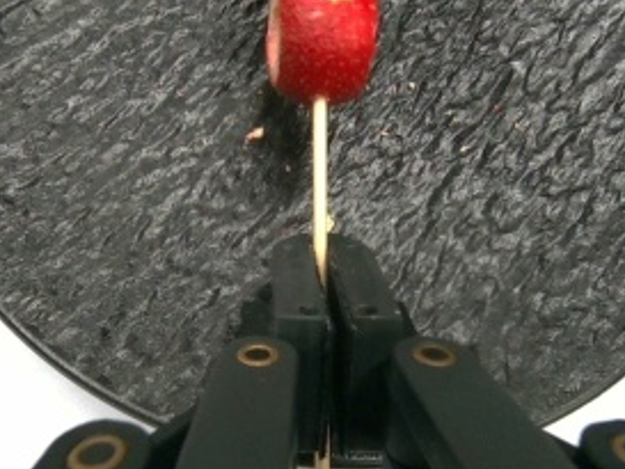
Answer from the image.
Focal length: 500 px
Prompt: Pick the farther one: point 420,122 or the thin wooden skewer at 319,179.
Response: point 420,122

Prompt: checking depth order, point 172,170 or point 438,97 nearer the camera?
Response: point 172,170

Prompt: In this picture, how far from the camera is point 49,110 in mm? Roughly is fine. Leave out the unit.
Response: 113

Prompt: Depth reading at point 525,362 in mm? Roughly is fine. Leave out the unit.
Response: 113

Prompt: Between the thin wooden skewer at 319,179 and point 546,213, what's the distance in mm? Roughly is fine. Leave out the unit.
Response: 68

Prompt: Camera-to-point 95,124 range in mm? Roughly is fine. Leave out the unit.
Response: 116

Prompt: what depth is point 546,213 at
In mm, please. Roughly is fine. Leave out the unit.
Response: 131

